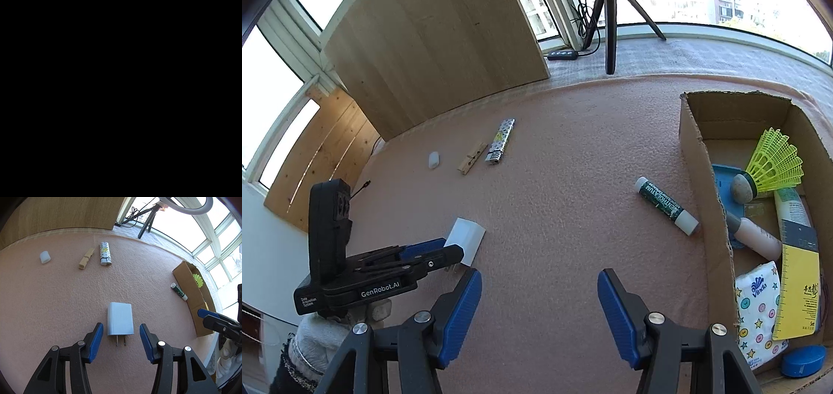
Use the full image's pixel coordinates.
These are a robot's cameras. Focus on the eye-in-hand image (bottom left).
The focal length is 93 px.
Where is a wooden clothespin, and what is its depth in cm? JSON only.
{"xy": [86, 258], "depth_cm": 16.1}
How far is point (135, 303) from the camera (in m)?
0.174
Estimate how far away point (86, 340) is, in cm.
8.2
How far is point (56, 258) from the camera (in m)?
0.148
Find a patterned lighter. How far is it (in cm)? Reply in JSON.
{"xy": [105, 254], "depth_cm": 18.6}
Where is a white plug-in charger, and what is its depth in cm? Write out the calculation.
Position in the image: (120, 320)
Edge pixels: (107, 324), (133, 323)
Size in the image = √((133 − 107)² + (324 − 323)²) = 26 px
Physical size ≈ 3.7 cm
Distance from the camera = focal length × physical size ÷ size in the image = 93 × 3.7 ÷ 26 = 13.2 cm
